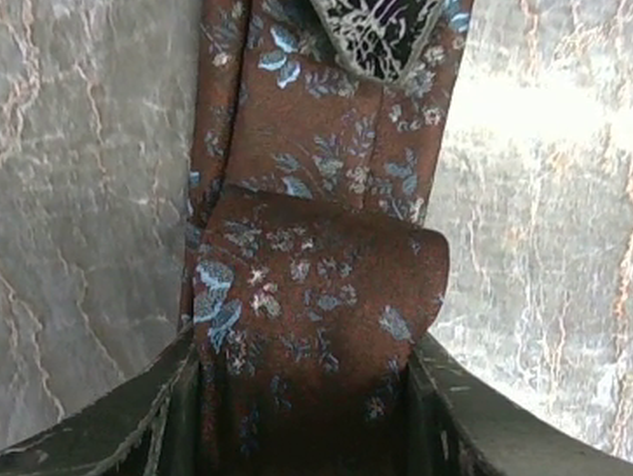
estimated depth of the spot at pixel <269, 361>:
111 millimetres
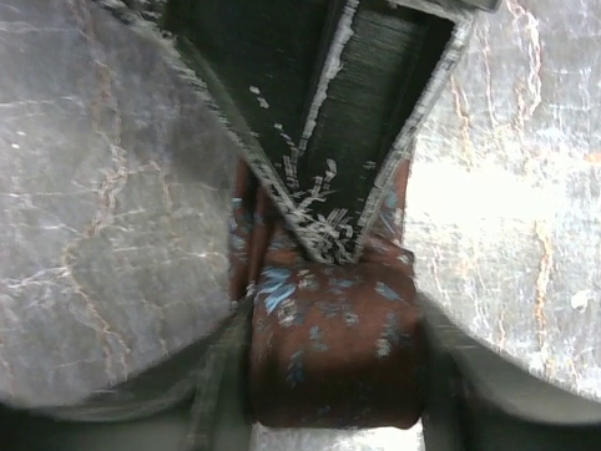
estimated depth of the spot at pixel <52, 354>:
155 millimetres
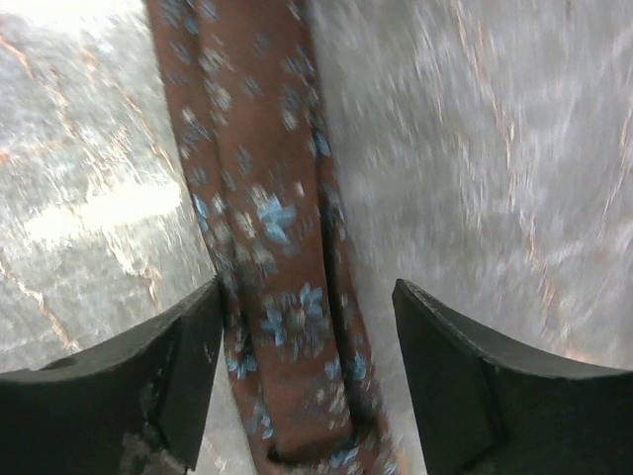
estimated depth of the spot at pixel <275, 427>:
156 millimetres
